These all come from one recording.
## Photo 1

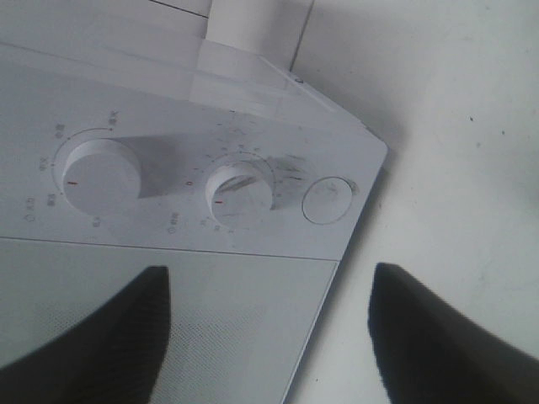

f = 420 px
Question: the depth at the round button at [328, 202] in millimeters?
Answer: 275 mm

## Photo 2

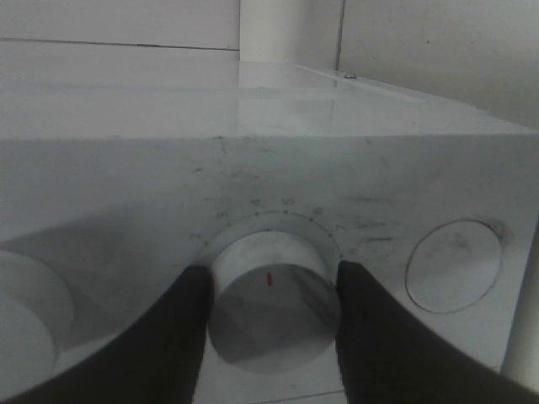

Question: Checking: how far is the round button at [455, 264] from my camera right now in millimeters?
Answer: 141 mm

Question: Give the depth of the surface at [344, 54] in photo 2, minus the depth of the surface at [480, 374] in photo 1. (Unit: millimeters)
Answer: 292 mm

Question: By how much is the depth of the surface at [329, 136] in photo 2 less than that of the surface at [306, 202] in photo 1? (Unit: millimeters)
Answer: 152 mm

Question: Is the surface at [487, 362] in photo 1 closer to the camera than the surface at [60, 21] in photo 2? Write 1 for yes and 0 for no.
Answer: 1

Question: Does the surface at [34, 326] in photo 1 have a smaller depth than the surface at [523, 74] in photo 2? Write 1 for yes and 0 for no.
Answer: 0

